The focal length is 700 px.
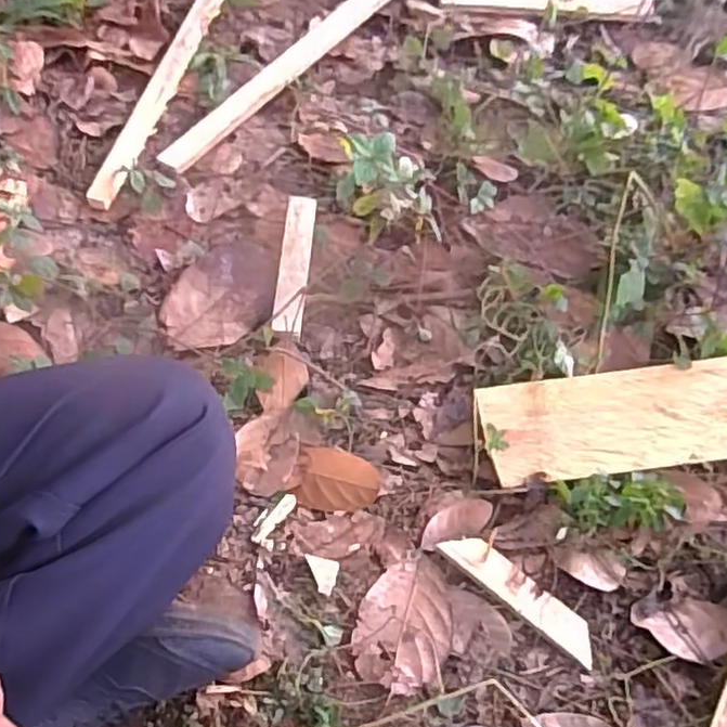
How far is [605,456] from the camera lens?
679 mm

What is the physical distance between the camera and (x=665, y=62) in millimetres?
1098

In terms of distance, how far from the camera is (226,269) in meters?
0.801

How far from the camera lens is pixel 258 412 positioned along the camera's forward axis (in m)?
0.702

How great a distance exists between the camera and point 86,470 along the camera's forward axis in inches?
16.10

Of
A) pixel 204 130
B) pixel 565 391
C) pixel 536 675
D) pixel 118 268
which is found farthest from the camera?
pixel 204 130

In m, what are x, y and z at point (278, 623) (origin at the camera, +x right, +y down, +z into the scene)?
(-0.075, 0.231, 0.571)

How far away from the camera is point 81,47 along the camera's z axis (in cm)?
99.7

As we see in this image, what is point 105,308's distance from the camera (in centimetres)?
75.9

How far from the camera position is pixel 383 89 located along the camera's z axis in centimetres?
103.4

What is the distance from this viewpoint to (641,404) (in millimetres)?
716

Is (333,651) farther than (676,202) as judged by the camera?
No

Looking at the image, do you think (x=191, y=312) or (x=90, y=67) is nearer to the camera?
(x=191, y=312)

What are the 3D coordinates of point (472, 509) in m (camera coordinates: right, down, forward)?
(0.102, 0.145, 0.654)

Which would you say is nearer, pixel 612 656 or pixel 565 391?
pixel 612 656

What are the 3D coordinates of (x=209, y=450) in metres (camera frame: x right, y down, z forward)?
(-0.104, 0.062, 0.454)

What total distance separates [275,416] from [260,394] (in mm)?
27

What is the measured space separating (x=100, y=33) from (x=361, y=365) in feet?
2.007

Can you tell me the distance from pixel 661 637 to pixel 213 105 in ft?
2.653

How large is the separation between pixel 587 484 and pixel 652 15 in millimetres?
791

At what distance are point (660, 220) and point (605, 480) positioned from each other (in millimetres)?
302

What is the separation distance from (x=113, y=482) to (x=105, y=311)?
0.385 meters

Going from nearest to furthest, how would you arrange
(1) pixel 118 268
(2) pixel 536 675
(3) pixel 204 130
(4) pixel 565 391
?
(2) pixel 536 675 < (4) pixel 565 391 < (1) pixel 118 268 < (3) pixel 204 130
